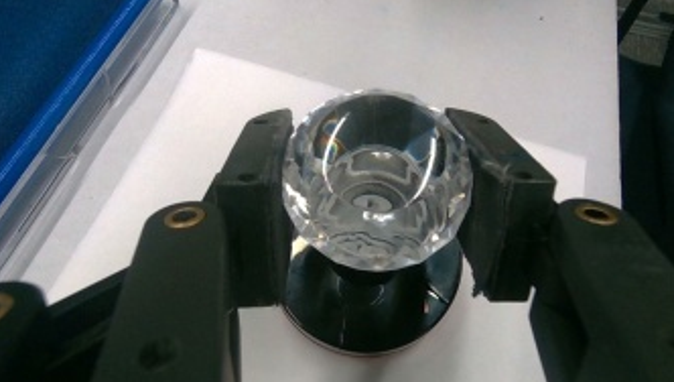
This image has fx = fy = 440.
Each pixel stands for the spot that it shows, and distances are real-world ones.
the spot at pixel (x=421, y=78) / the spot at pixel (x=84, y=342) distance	14.1cm
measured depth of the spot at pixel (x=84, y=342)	6.8cm
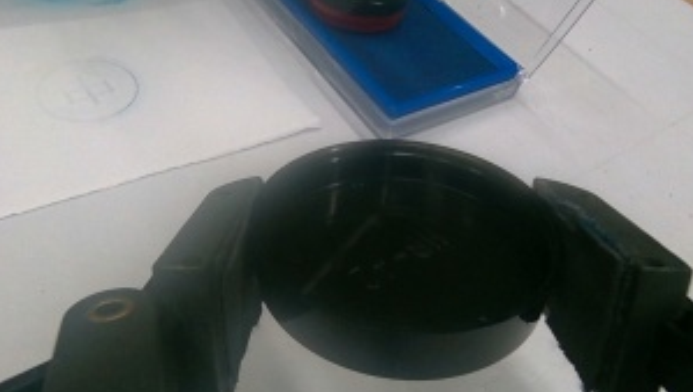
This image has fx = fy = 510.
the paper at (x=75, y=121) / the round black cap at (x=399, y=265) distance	16.2cm
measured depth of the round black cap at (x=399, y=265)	9.7cm
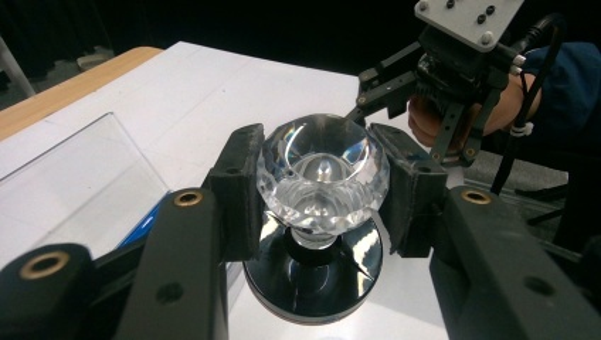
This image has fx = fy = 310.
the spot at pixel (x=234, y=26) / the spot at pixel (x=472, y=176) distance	113.3cm
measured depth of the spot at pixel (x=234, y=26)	101.3cm
